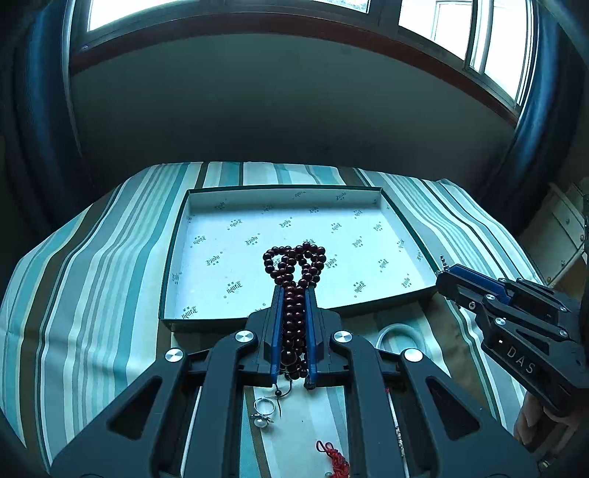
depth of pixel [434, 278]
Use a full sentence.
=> From the viewpoint of this photo, pixel [434, 278] is 26.0 centimeters away.
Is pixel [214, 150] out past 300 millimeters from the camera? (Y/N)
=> Y
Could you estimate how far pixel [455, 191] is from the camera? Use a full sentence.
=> Looking through the camera, pixel [455, 191] is about 57.2 centimeters away.
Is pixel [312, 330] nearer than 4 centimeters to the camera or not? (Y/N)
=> N
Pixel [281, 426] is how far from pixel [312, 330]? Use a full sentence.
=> Measured point to point, pixel [312, 330] and pixel [281, 426] are 14.8 centimeters apart.
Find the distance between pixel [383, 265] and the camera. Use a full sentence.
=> The z-distance from the camera to pixel [383, 265] is 29.6 centimeters.
